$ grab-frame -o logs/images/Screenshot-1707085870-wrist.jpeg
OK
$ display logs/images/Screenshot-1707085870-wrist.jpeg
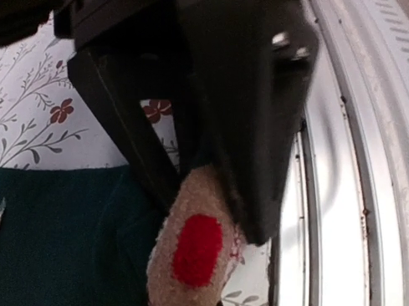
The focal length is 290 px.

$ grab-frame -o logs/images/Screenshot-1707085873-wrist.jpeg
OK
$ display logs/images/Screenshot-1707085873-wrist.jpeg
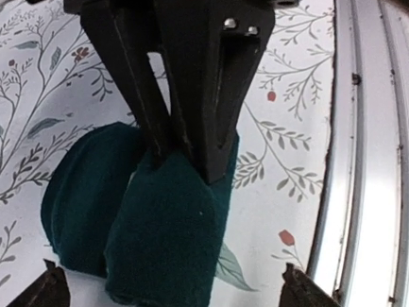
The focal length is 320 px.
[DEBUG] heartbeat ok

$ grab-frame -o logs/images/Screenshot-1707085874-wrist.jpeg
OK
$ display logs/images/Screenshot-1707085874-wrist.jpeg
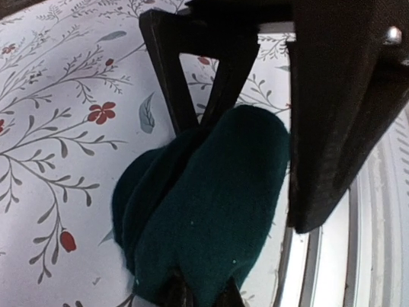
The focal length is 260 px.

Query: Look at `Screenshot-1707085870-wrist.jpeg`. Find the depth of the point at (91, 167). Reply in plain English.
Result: Looking through the camera, the point at (91, 167) is about 13.8 cm away.
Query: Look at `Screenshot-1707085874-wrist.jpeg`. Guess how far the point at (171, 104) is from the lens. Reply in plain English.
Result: Measured from the camera, the point at (171, 104) is 12.4 cm away.
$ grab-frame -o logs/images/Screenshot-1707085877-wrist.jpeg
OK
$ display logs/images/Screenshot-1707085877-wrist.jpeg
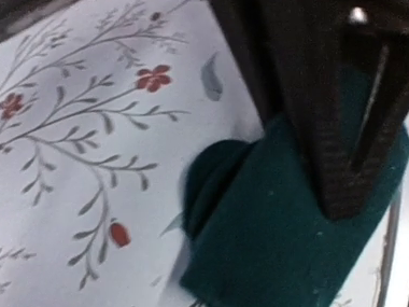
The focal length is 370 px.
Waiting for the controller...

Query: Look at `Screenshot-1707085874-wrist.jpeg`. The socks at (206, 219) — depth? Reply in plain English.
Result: Looking through the camera, the socks at (206, 219) are about 8.4 cm away.
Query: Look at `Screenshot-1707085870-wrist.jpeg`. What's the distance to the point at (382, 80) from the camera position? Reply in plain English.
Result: The z-distance from the camera to the point at (382, 80) is 14.6 cm.
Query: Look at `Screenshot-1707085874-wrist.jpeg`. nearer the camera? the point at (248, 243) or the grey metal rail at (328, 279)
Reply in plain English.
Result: Between the point at (248, 243) and the grey metal rail at (328, 279), the one more in the foreground is the point at (248, 243).
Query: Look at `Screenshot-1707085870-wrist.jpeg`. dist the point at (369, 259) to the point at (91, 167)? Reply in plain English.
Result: From the point at (369, 259) to the point at (91, 167) it is 14.0 cm.
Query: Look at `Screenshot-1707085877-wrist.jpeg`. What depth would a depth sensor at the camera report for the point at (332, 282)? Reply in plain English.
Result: The scene depth at the point at (332, 282) is 9.5 cm.
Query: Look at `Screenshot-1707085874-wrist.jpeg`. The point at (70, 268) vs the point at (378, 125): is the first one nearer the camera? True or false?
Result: False.
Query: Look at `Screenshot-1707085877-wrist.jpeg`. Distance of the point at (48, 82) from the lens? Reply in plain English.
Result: The scene depth at the point at (48, 82) is 17.3 cm.
